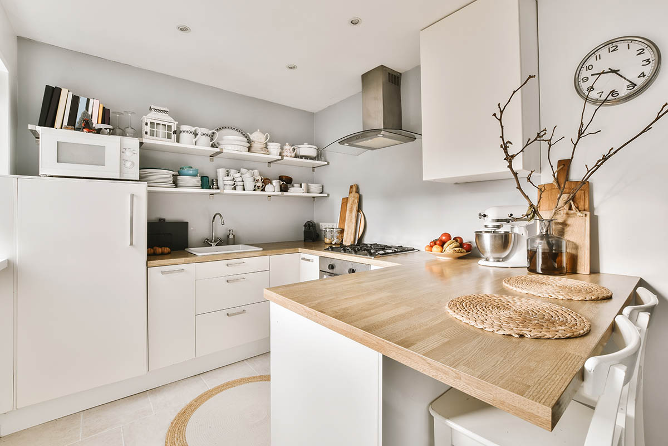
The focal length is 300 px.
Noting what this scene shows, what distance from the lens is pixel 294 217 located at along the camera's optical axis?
359cm

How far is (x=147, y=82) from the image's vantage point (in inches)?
104

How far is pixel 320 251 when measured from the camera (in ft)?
8.40

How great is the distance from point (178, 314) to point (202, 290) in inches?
9.1

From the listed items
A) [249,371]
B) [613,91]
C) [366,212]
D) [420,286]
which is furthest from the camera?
[366,212]

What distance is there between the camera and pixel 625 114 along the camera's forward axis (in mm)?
1466

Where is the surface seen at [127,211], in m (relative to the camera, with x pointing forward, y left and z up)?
(2.04, 1.42, 0.08)

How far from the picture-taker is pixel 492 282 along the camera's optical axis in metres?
1.33

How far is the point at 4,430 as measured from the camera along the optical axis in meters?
1.74

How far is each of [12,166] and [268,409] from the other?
93.9 inches

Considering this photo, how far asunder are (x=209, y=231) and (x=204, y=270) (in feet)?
2.35

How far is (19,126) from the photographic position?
2.13 meters

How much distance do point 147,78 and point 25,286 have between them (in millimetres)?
1873

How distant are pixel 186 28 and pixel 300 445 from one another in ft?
8.21

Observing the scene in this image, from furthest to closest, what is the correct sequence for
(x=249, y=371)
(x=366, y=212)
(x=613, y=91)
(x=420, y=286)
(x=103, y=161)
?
(x=366, y=212)
(x=249, y=371)
(x=103, y=161)
(x=613, y=91)
(x=420, y=286)

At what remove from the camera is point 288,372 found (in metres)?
1.12

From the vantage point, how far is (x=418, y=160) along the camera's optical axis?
2584 mm

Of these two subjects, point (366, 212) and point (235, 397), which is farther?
point (366, 212)

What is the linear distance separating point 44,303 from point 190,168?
4.60ft

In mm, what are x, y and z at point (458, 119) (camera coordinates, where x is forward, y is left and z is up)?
(1850, -772, 641)

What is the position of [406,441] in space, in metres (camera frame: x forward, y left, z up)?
(0.84, -0.20, -0.61)

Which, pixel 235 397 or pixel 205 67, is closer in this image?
pixel 235 397

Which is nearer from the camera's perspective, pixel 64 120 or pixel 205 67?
pixel 64 120
